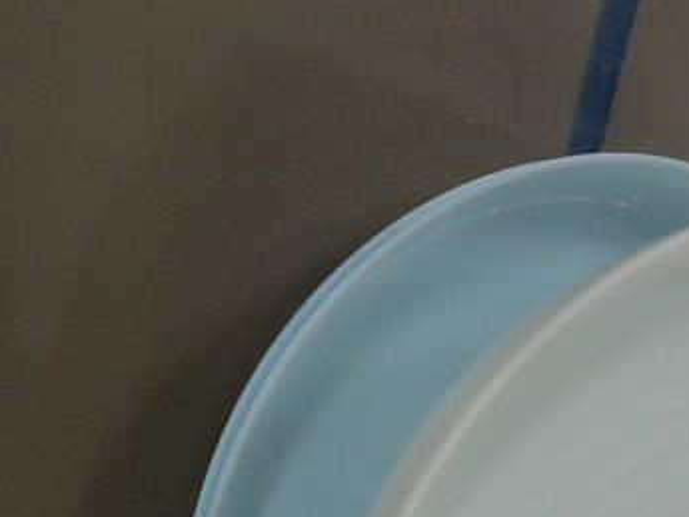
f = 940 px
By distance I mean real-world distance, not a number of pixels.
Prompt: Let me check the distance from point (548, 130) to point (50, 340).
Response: 134 millimeters

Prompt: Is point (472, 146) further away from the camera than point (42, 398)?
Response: Yes

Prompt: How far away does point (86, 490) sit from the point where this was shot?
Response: 200 millimeters

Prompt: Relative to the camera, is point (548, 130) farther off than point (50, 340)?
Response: Yes

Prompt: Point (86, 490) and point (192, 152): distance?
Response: 78 millimeters

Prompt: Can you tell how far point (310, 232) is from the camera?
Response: 220 millimeters

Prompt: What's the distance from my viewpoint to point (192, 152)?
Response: 206 millimeters

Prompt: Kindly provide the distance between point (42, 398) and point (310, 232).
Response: 71 millimeters

